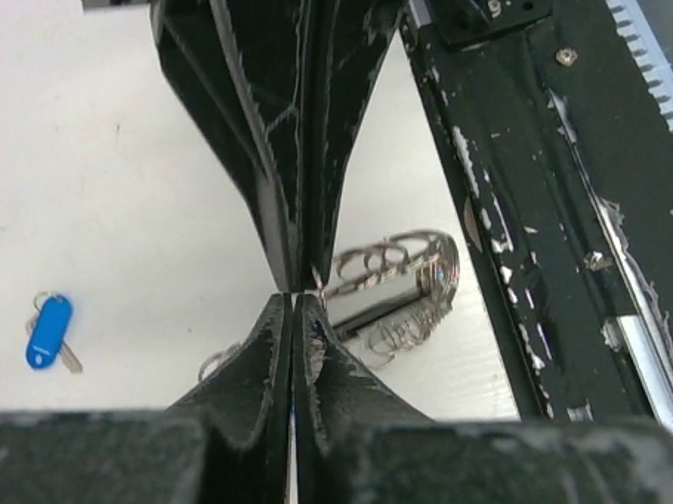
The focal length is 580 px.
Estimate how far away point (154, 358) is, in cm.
35.0
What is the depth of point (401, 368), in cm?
31.6
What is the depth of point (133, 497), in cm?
3.1
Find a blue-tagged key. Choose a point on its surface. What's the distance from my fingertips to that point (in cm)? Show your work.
Where the fingertips would meet: pixel (292, 305), depth ≈ 14.9 cm
Blue-tagged key: pixel (48, 334), depth ≈ 36.4 cm
Forward = object depth − fingertip depth = 36.4 − 14.9 = 21.5 cm
Right of the fingertips ≈ -15.9 cm
Down from the fingertips ≈ 4.7 cm
Straight-line distance = √(forward² + right² + down²) = √(21.5² + (-15.9)² + 4.7²) = 27.2 cm
